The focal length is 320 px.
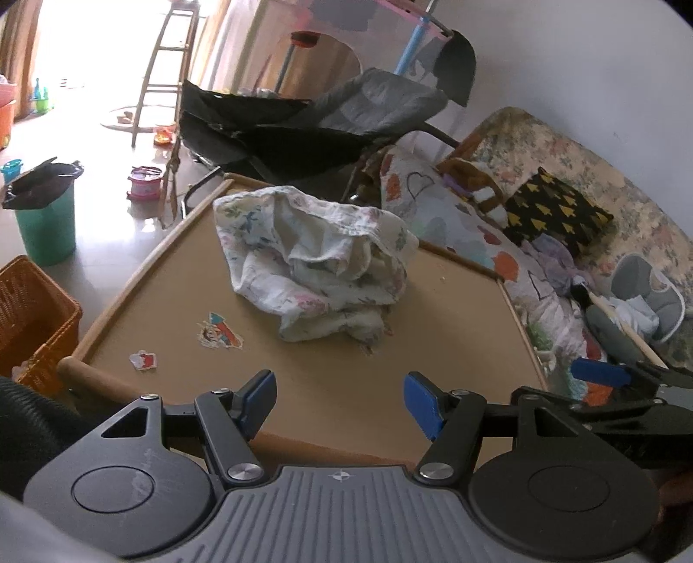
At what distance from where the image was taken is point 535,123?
3.931 ft

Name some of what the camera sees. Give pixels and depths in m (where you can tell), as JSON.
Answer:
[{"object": "black cushion", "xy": [559, 208], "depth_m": 1.028}, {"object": "black reclining chair", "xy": [312, 126]}, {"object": "brown table", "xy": [355, 368], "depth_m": 0.281}, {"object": "orange basket", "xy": [30, 312]}, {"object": "green bin", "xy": [46, 217]}]

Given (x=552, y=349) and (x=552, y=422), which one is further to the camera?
(x=552, y=349)

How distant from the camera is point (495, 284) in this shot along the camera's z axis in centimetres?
52.8

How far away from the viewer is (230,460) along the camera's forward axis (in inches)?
2.58

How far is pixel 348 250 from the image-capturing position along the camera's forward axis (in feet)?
0.948

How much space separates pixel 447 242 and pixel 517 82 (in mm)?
1244

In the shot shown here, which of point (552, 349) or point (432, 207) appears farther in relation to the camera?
point (432, 207)

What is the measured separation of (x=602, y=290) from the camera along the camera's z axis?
90.0 cm

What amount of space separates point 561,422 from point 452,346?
28.5cm

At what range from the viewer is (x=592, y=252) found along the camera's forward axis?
975mm

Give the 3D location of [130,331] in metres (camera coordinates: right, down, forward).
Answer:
(-0.167, 0.024, 0.218)

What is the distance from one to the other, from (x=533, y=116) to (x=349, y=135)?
109.6 centimetres

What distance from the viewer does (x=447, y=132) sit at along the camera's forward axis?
185.5 centimetres

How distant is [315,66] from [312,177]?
204.3 centimetres

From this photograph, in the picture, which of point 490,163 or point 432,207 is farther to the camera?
point 490,163

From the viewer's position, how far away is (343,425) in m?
0.235

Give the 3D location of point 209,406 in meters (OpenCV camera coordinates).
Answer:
(-0.041, 0.032, 0.091)
